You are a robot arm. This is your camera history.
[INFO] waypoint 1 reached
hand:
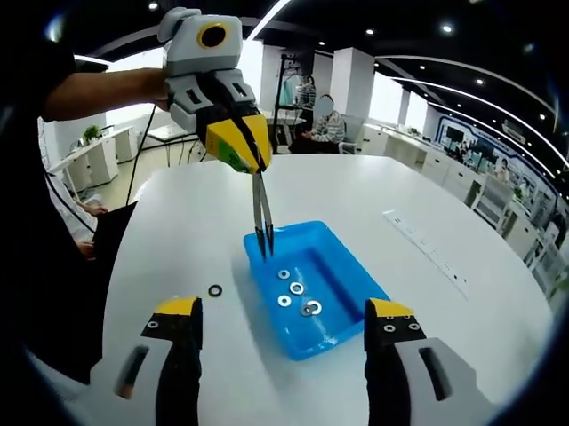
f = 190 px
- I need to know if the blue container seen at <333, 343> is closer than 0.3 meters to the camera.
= Yes.
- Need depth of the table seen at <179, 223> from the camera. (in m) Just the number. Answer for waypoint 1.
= 0.327
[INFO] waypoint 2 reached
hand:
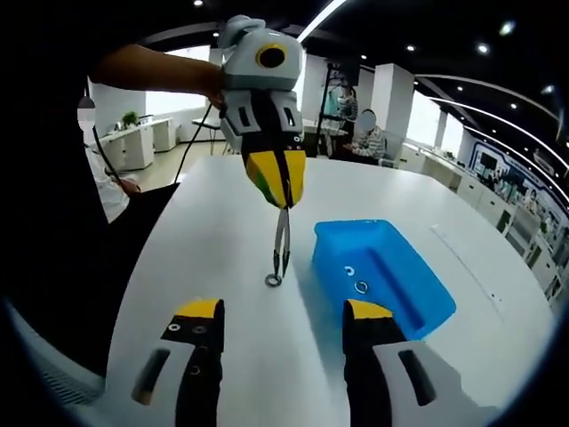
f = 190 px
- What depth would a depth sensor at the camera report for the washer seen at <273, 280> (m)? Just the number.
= 0.209
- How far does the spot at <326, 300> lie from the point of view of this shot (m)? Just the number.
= 0.193
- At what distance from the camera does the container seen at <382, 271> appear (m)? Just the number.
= 0.230
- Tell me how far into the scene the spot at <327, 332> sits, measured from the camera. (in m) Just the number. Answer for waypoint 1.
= 0.186
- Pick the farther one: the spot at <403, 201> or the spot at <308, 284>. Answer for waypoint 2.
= spot at <403, 201>
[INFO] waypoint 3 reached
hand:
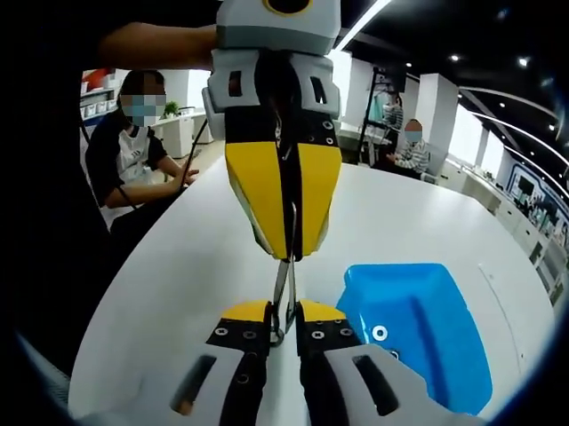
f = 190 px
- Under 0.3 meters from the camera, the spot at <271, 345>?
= Yes.
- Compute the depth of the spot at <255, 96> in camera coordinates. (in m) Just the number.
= 0.077
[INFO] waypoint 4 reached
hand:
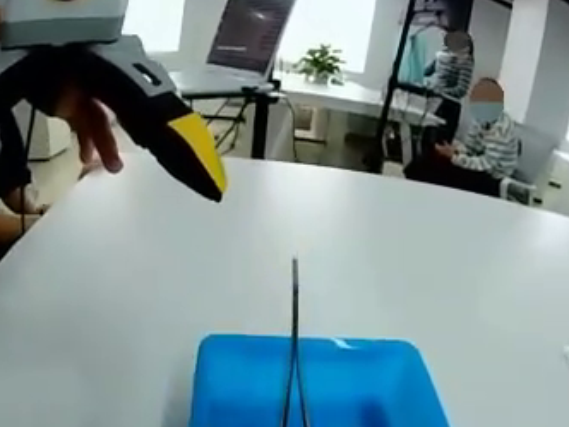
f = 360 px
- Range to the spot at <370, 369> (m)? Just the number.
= 0.194
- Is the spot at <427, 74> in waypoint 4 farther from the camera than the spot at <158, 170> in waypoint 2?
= No.
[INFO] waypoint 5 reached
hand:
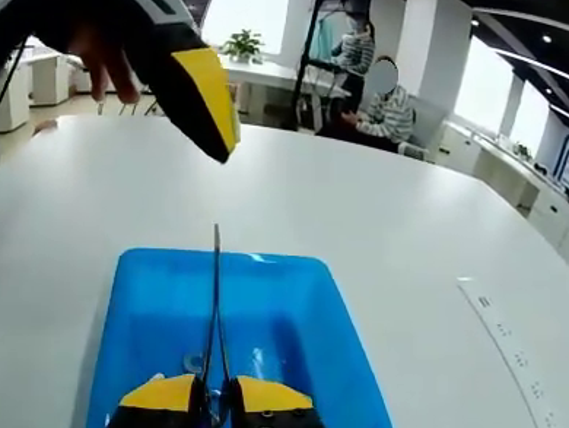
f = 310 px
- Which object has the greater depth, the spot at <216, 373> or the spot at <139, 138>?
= spot at <139, 138>
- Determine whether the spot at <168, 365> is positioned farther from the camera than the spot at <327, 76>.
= No.
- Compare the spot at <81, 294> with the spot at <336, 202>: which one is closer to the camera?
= spot at <81, 294>
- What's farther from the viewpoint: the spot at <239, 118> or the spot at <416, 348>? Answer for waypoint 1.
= spot at <239, 118>
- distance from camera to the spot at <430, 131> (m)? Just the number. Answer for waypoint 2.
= 3.665
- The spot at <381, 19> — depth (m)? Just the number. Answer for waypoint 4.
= 3.725
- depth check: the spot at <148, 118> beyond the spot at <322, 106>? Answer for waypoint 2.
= Yes.
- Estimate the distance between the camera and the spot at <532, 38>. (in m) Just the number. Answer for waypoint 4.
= 2.976
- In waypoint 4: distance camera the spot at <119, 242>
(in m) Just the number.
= 0.346
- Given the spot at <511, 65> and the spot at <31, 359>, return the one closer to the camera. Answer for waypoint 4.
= spot at <31, 359>
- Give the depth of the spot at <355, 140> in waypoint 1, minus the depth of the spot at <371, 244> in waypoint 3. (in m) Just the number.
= 1.883
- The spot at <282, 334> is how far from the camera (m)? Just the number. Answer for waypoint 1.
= 0.159
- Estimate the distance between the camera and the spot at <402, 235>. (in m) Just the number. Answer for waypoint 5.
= 0.367
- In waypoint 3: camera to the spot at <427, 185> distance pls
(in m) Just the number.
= 0.539
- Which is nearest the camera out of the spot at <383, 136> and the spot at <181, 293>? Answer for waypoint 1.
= spot at <181, 293>
